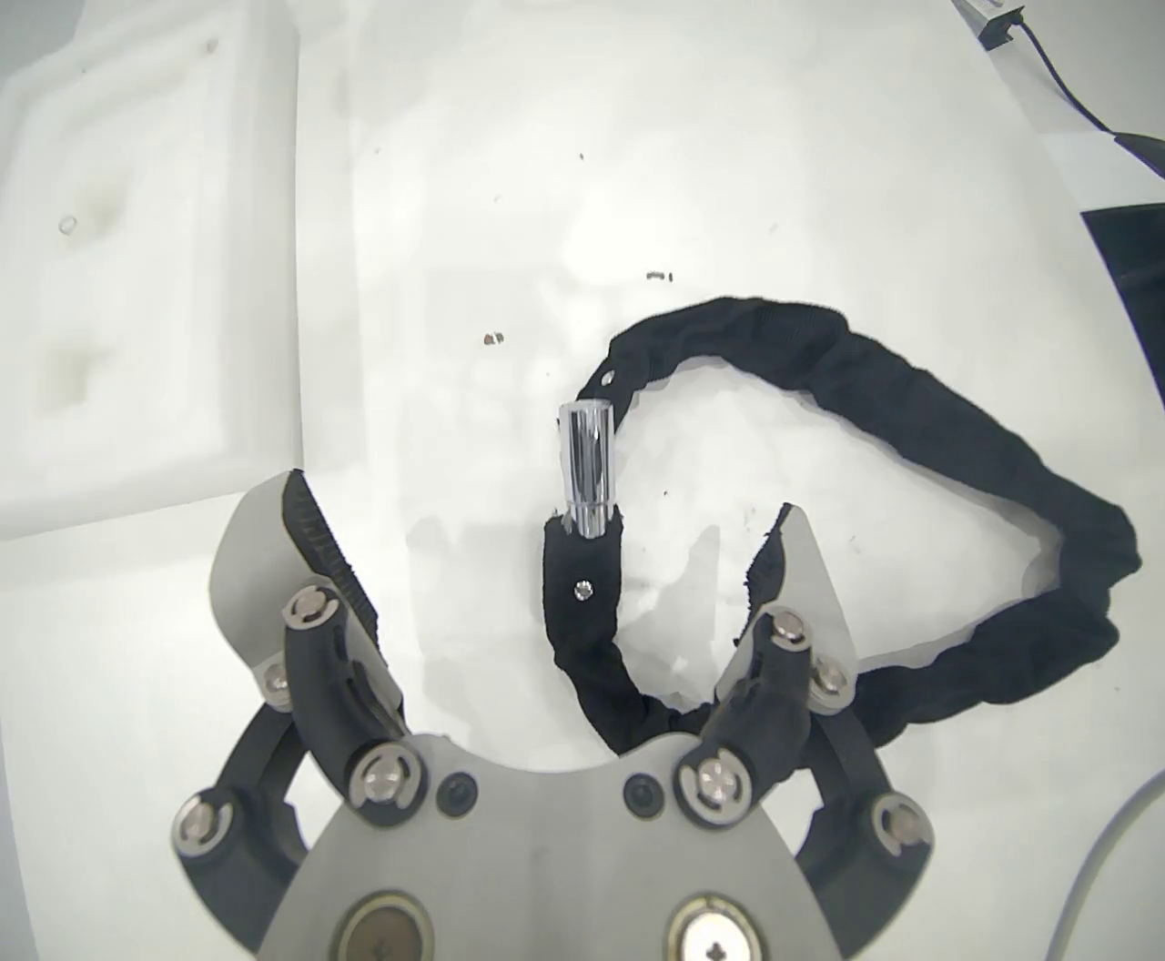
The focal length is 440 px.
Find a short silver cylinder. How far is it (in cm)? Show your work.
Location: (586, 456)
Endpoints: (585, 399), (587, 538)
Size in the image = sqrt((587 - 585)**2 + (538 - 399)**2) = 139 px
Physical size ~ 4.8 cm
Depth = focal length * physical size / size in the image = 440 * 4.8 / 139 = 15.2 cm
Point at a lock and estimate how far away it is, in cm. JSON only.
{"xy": [912, 411], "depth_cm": 15.8}
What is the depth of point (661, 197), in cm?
20.2
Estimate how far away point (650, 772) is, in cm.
6.0
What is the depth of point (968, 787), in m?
0.15
